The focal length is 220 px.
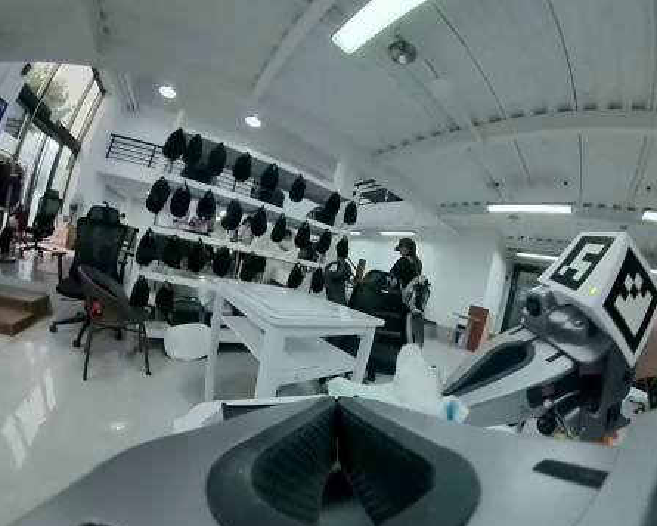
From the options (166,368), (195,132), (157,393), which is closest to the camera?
(157,393)

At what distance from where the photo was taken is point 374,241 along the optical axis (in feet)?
19.570

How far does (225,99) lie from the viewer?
7.324ft

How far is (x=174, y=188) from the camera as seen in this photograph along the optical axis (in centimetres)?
157.3

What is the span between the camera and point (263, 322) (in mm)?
689

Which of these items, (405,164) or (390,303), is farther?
(405,164)

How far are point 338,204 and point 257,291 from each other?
1594mm

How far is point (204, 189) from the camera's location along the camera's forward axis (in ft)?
5.442

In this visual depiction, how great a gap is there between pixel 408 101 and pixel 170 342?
3.185 metres

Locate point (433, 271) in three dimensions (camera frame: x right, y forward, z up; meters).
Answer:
(2.403, 4.846, -0.157)

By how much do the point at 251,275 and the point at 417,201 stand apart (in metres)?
3.300

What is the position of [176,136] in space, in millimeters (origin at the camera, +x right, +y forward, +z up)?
(-1181, 1470, 1013)

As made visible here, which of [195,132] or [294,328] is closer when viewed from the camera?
[294,328]

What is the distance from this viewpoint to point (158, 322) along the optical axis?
1678 mm

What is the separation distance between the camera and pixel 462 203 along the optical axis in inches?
151.01

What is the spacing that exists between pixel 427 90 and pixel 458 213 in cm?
269.4

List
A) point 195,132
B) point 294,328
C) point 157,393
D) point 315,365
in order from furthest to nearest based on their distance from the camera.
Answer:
point 195,132 > point 157,393 > point 315,365 > point 294,328

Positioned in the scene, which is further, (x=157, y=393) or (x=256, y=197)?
(x=256, y=197)

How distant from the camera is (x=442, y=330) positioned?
450.3 cm

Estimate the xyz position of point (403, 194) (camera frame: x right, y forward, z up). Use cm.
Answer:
(129.2, 372.2, 120.6)

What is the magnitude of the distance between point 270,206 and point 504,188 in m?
3.339

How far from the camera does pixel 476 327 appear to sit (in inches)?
157.57

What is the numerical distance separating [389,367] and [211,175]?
6.710ft
